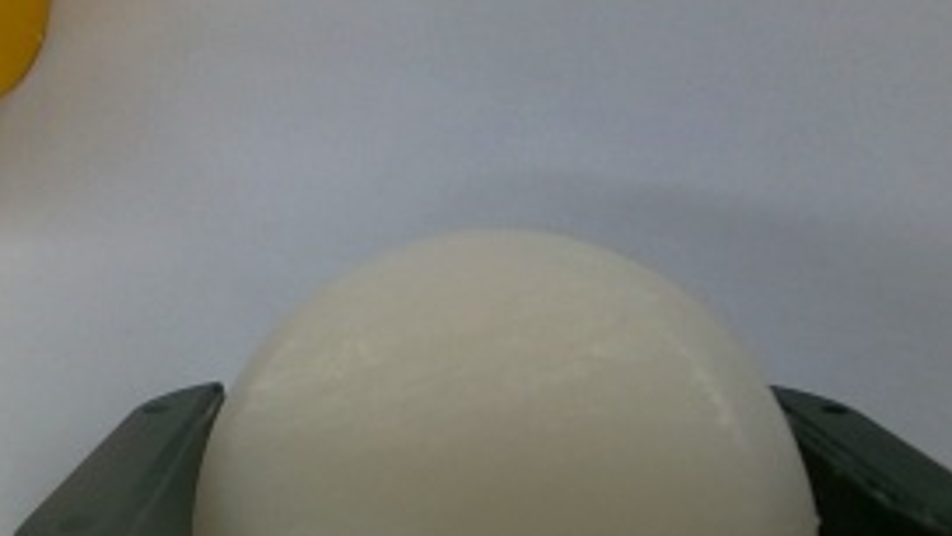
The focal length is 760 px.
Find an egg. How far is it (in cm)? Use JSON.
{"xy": [505, 520], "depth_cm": 6.5}
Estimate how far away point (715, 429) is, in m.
0.065
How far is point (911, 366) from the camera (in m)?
0.105
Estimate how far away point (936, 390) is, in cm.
10.4
